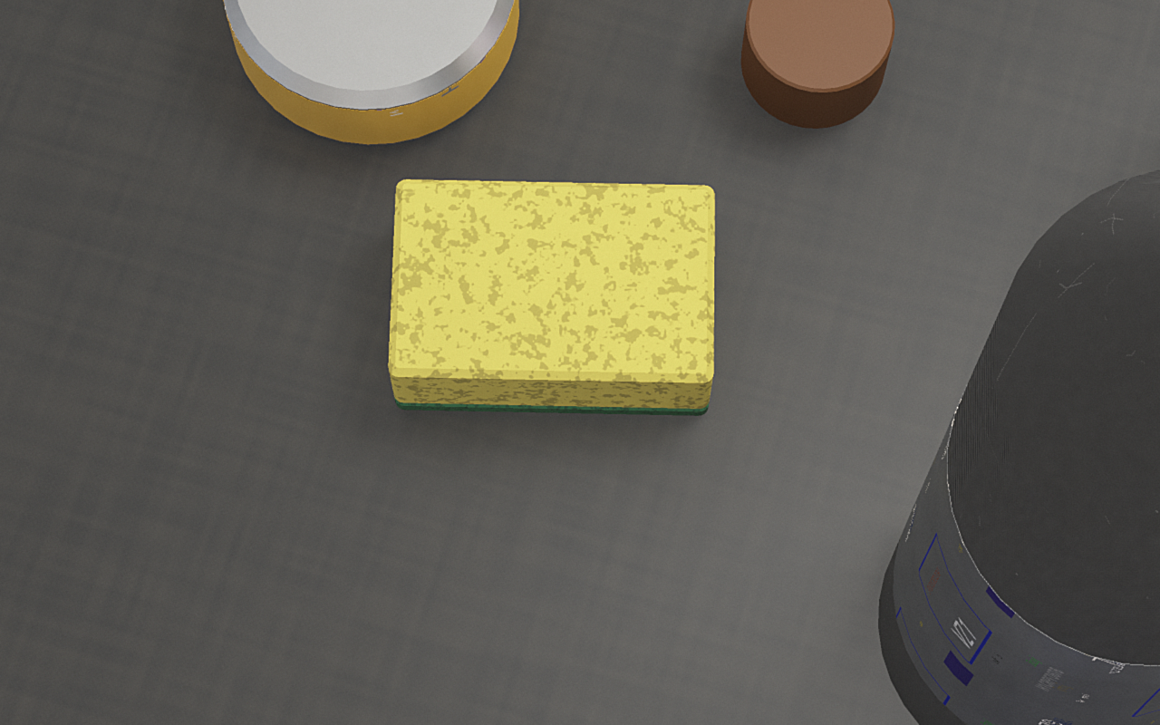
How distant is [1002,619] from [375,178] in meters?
0.27

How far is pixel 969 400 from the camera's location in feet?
2.01

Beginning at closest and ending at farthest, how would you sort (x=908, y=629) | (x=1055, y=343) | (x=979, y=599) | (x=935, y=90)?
(x=1055, y=343), (x=979, y=599), (x=908, y=629), (x=935, y=90)

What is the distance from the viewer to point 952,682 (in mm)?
724

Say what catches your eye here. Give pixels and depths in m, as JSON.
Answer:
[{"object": "cylinder", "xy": [816, 57], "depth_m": 0.815}]

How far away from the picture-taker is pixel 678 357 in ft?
2.56

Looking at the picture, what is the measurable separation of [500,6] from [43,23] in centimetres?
14.1

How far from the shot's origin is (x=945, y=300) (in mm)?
823

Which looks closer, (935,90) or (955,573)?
(955,573)

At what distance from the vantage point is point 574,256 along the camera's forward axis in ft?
2.59

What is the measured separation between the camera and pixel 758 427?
0.81 meters

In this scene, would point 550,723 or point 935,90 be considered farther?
point 935,90

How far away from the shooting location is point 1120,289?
0.54 meters

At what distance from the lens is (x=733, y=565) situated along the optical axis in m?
0.80

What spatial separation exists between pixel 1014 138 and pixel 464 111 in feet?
0.53

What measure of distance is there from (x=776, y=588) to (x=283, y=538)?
0.455ft

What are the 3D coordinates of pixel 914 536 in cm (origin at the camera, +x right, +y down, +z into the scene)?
(8.3, 4.3, 70.9)

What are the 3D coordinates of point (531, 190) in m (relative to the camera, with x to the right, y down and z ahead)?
(-0.014, -0.048, 0.797)
